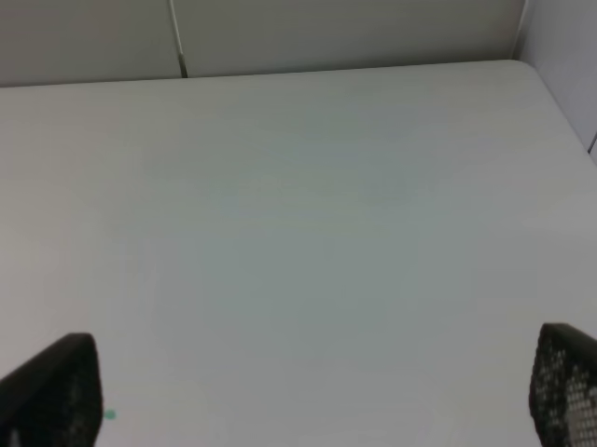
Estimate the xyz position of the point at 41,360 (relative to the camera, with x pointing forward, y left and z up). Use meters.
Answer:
(0.104, 0.047, -0.025)

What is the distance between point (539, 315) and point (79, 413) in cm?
38.8

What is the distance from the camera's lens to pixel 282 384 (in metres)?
0.394

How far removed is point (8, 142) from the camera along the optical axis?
0.568m

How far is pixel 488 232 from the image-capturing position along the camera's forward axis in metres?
0.485

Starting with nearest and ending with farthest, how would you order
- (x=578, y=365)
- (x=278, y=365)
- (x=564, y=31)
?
(x=578, y=365) → (x=278, y=365) → (x=564, y=31)

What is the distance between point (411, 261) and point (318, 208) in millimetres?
96

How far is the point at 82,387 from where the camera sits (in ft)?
0.371

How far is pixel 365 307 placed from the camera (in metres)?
0.435

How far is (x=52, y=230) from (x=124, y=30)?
262 millimetres

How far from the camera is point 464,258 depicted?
46.6 centimetres

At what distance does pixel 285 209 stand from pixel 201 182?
0.086 m

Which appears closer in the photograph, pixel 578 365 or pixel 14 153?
pixel 578 365

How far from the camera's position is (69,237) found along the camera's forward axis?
48.5 cm

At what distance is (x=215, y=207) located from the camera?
1.666 feet

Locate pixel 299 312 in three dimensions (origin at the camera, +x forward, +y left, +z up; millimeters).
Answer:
(433, 1, -67)

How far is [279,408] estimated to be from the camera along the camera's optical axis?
1.255 ft

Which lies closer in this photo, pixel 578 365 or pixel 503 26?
pixel 578 365

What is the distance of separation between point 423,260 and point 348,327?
9.1 centimetres

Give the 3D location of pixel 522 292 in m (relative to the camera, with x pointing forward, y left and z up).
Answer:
(0.443, -0.171, -0.052)

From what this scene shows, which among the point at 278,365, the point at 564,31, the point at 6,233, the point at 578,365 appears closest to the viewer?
the point at 578,365

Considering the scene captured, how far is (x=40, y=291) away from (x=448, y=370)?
0.314m

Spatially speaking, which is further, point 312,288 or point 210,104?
point 210,104
